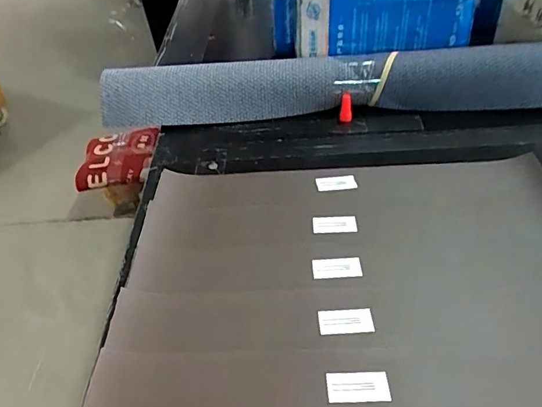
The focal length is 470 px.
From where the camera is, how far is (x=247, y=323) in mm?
439

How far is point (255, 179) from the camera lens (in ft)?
2.105

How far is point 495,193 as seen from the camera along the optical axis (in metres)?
0.567

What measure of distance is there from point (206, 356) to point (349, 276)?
0.171 m

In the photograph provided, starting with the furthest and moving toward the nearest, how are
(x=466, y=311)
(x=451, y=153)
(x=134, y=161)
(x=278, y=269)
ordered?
(x=134, y=161), (x=451, y=153), (x=278, y=269), (x=466, y=311)

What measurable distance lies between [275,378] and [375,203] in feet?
0.905

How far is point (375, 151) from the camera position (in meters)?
0.689

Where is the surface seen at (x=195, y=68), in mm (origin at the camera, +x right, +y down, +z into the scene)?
(-122, -217, 763)

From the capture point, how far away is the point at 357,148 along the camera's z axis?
0.697m

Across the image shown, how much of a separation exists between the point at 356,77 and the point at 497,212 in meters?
0.325

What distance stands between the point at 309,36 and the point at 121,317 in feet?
1.918

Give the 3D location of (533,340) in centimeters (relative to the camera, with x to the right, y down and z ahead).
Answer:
(23.1, 12.1, 41.3)

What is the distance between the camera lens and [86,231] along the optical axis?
1814mm

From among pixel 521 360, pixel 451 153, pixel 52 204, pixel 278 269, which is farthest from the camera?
pixel 52 204

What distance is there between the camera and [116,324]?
1.456 ft

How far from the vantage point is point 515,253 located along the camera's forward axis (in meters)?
0.499

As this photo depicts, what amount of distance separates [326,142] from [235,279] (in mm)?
302

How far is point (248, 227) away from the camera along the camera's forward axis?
557 millimetres

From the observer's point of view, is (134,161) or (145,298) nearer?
(145,298)

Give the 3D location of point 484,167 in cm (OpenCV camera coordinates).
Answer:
(27.9, -4.7, 62.2)

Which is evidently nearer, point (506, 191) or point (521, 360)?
point (521, 360)

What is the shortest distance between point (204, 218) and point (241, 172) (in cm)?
11.3
